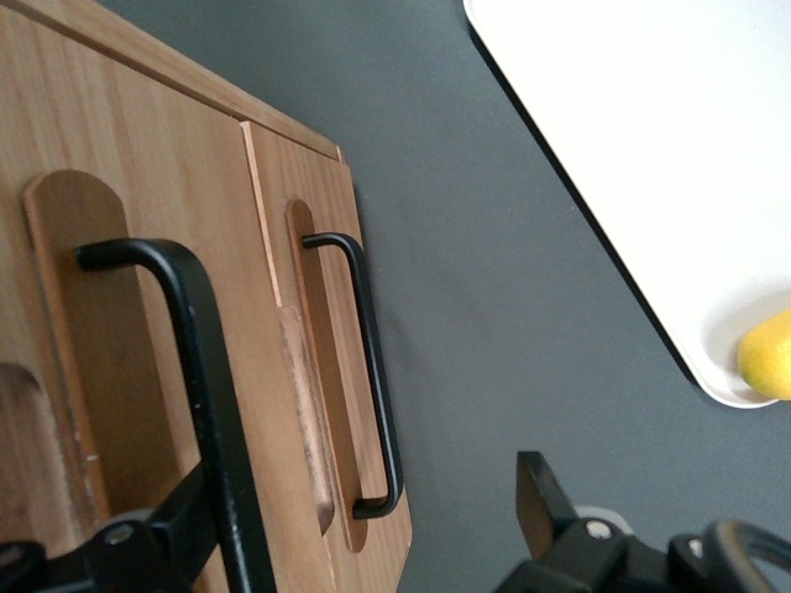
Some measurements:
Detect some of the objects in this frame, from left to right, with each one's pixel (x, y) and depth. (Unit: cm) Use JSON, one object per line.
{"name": "wooden cabinet", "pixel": [95, 424], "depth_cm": 13.0}
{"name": "white tray", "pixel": [670, 120], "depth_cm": 33.5}

